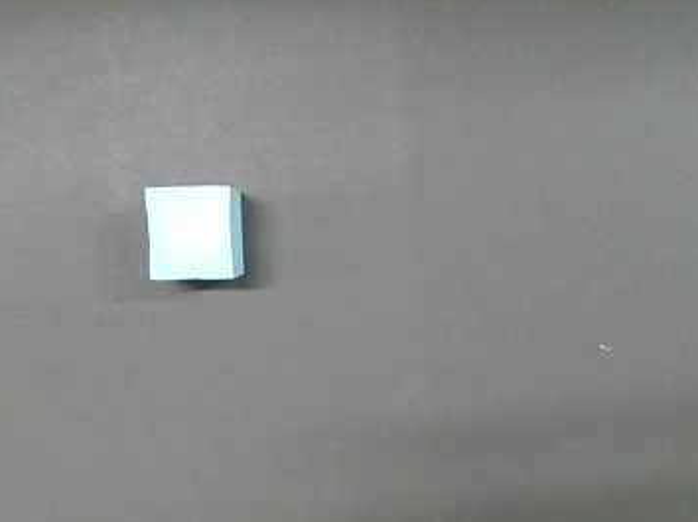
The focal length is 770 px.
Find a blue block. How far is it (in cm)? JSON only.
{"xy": [196, 219], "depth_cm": 51.2}
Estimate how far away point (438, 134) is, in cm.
55.8
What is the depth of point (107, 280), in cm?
57.5
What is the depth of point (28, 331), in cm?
58.1
